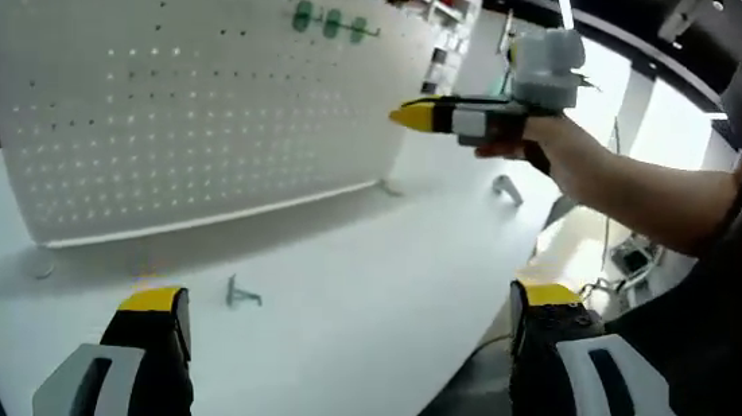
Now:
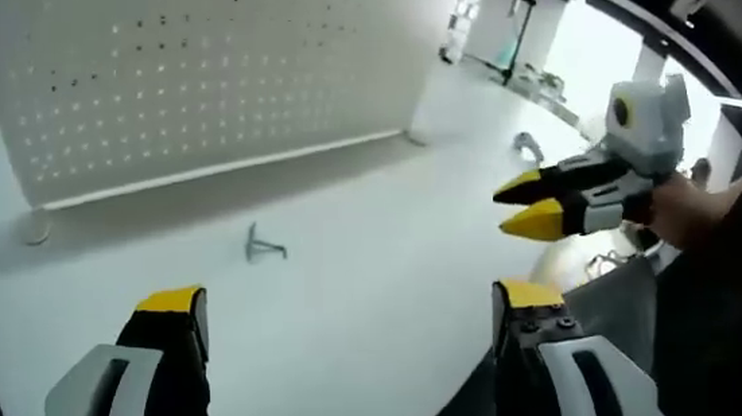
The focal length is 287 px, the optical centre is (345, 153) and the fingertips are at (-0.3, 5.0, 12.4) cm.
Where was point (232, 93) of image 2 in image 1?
[216, 142]
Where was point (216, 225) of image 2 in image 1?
[201, 274]
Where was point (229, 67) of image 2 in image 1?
[214, 122]
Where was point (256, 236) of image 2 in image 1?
[236, 286]
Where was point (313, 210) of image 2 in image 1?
[289, 262]
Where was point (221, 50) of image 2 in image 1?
[206, 106]
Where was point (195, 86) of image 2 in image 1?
[183, 134]
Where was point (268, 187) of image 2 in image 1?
[251, 239]
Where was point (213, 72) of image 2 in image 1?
[199, 124]
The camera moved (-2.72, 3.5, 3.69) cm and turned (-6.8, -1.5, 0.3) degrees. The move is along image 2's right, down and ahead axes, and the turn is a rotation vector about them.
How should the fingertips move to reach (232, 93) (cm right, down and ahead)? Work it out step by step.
Match in image 1: (216, 142)
Lens distortion: too large to triangulate
Depth by eye ≈ 32.3 cm
Right of the camera ≈ -13.7 cm
Down from the camera ≈ -7.3 cm
From the fingertips = (right, down, depth) − fingertips = (-13.7, -7.3, 32.3) − (-0.3, 5.0, 12.4) = (-13.4, -12.3, 19.9) cm
Is that point where the fingertips would close? no
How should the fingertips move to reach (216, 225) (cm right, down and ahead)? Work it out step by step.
Match in image 1: (201, 274)
Lens distortion: too large to triangulate
Depth by eye ≈ 29.1 cm
Right of the camera ≈ -14.5 cm
Down from the camera ≈ 8.0 cm
From the fingertips = (right, down, depth) − fingertips = (-14.5, 8.0, 29.1) − (-0.3, 5.0, 12.4) = (-14.2, 3.0, 16.7) cm
Is that point where the fingertips would close? no
